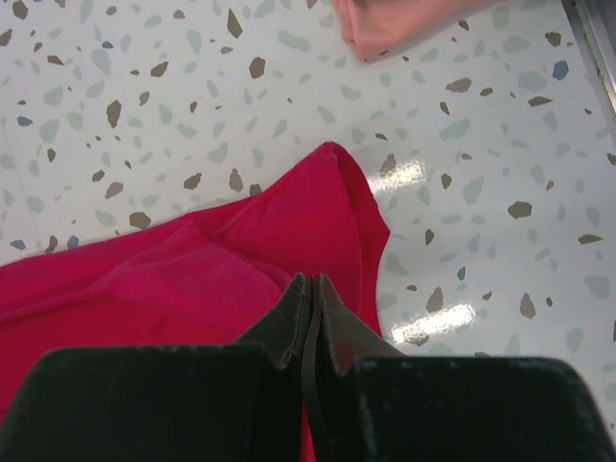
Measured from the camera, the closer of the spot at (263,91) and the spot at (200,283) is the spot at (200,283).
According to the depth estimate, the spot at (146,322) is 33.4cm from the camera.
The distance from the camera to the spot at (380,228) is 31.7cm.
